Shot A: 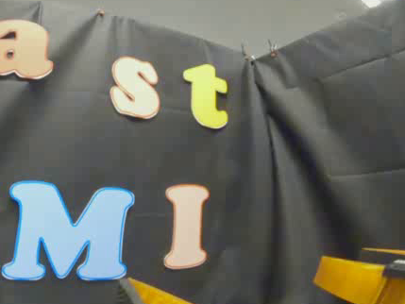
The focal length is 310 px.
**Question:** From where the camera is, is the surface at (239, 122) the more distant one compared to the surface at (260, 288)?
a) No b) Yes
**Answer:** b

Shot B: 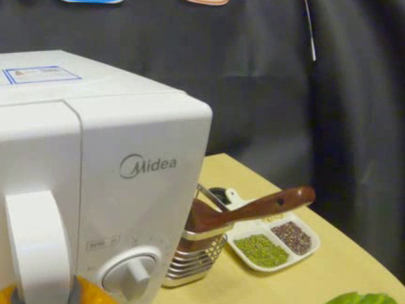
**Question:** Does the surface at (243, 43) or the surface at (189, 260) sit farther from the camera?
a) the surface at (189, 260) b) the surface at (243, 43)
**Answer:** b

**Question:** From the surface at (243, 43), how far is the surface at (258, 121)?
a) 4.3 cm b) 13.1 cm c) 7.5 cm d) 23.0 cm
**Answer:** d

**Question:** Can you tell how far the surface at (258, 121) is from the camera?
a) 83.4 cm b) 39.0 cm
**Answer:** a

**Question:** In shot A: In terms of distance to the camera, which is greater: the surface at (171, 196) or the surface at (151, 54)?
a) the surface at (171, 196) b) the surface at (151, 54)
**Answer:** b

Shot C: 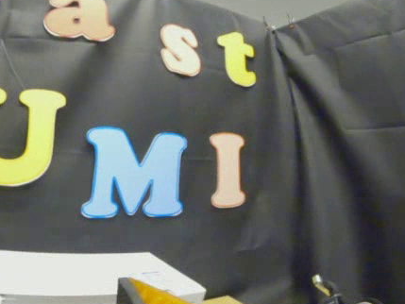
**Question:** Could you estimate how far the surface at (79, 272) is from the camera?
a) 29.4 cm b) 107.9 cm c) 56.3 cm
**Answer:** c

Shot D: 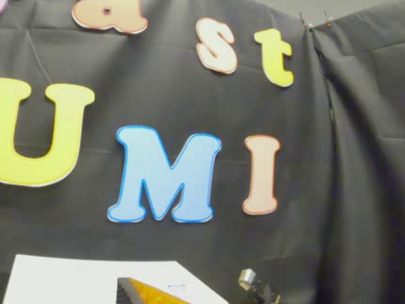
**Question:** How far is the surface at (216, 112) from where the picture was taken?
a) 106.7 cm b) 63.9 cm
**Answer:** a

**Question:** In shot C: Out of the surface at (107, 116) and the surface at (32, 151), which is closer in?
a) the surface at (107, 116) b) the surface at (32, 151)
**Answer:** b

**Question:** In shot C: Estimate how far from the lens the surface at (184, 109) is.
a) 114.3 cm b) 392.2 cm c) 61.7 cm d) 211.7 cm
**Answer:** a

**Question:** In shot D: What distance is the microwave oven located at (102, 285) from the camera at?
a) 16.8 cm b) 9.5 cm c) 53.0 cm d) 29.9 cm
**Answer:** c

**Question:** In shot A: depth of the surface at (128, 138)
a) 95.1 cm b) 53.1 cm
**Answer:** a

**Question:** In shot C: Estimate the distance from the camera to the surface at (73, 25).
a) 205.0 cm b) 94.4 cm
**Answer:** b

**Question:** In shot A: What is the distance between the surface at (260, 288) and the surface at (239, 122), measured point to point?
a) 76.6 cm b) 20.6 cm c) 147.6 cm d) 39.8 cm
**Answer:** a

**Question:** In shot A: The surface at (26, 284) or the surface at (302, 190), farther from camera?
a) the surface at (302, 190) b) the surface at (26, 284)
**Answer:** a

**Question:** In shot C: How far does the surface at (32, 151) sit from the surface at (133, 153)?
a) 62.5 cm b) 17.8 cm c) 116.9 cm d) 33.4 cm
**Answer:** d

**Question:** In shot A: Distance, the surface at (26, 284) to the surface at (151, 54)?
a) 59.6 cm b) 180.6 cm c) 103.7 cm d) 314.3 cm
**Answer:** c

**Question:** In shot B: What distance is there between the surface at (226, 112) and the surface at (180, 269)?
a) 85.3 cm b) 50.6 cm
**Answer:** b

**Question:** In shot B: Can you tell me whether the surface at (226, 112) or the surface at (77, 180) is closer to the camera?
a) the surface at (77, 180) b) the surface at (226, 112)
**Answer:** a

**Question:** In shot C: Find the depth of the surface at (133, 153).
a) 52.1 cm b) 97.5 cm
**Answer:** b

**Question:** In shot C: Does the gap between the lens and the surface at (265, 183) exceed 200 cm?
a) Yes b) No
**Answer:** b

